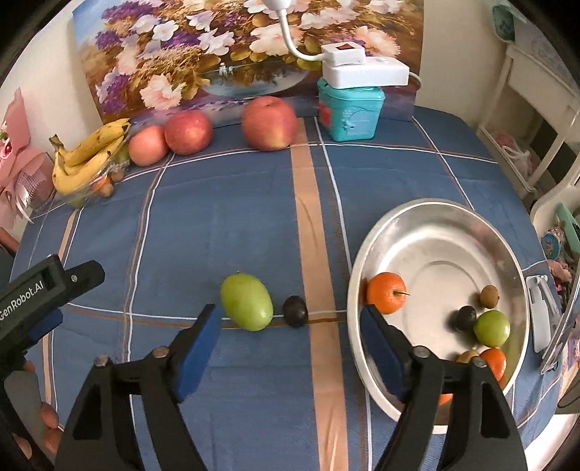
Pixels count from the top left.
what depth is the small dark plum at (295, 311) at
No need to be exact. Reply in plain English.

Around 0.17 m.

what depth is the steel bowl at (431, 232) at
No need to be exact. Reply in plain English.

Around 0.21 m.

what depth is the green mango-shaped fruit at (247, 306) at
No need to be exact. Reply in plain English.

Around 0.17 m.

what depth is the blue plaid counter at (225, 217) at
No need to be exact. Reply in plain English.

Around 0.24 m.

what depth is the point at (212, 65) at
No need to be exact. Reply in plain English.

Around 0.24 m.

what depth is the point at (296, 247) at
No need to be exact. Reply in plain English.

Around 0.22 m.

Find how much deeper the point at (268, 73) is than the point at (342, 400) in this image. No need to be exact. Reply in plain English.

Something like 0.11 m.

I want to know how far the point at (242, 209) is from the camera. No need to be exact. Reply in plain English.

Its depth is about 0.24 m.

